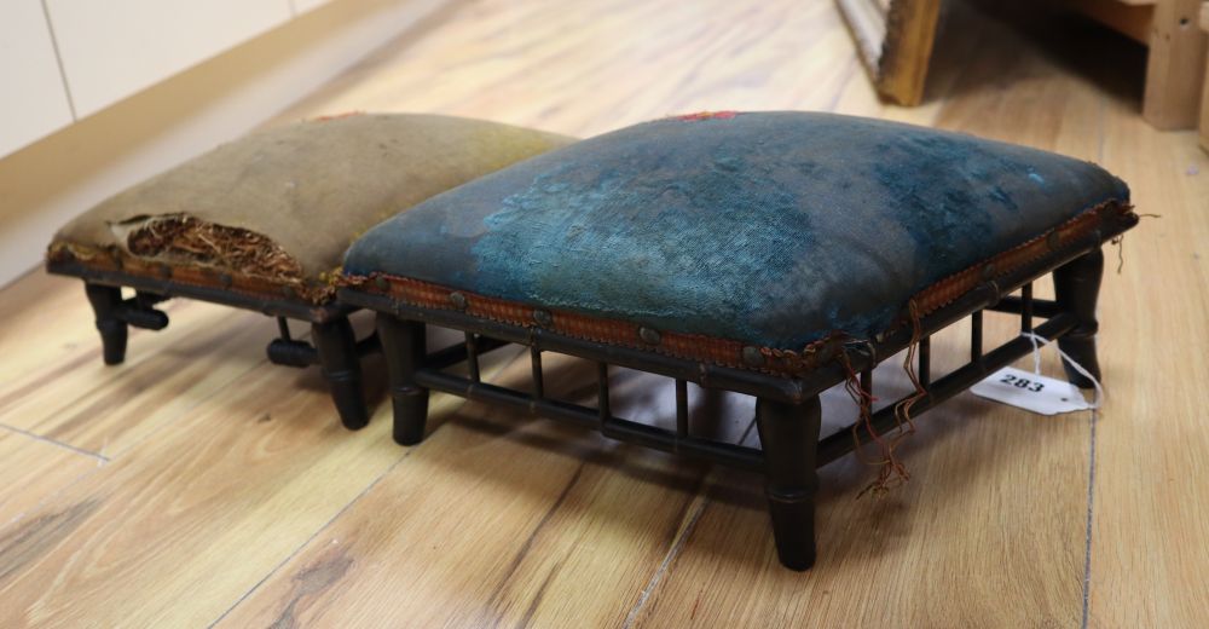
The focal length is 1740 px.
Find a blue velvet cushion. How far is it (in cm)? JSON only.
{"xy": [738, 221], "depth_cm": 91.2}
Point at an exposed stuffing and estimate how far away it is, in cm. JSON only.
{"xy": [208, 246], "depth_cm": 110.8}
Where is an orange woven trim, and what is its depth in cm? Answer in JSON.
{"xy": [718, 346], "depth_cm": 88.7}
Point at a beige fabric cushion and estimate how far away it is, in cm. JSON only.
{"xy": [294, 194], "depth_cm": 111.7}
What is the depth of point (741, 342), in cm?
87.5
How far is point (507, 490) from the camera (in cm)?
103.1
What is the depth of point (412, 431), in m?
1.086
